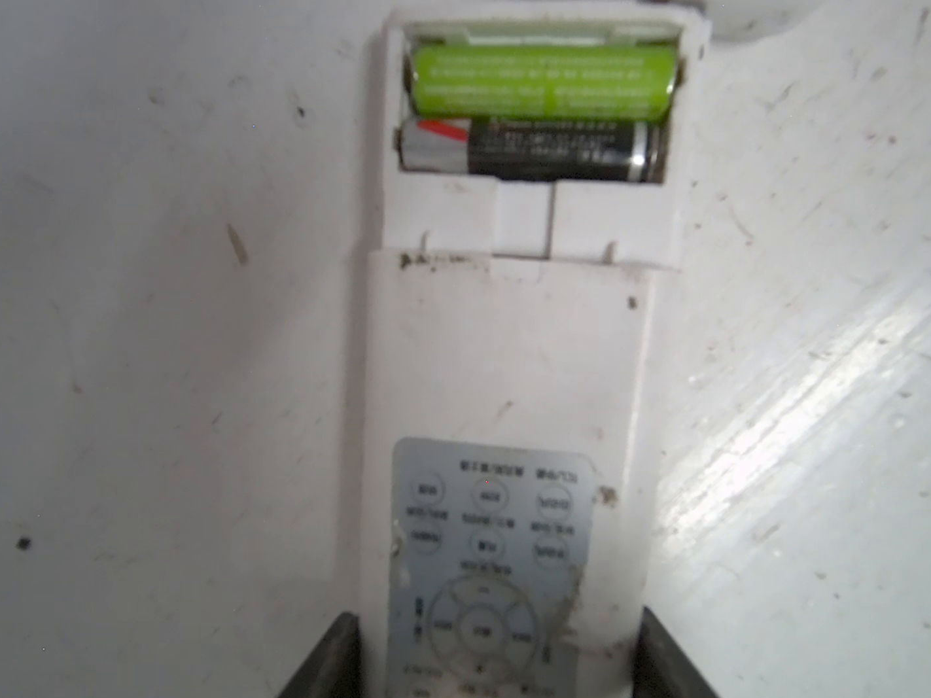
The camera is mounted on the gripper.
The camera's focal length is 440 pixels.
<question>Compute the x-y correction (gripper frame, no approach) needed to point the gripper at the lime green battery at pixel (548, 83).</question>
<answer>right by 0.010 m / up by 0.095 m</answer>
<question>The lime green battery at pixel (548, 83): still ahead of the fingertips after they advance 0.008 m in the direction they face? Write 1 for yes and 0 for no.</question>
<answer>1</answer>
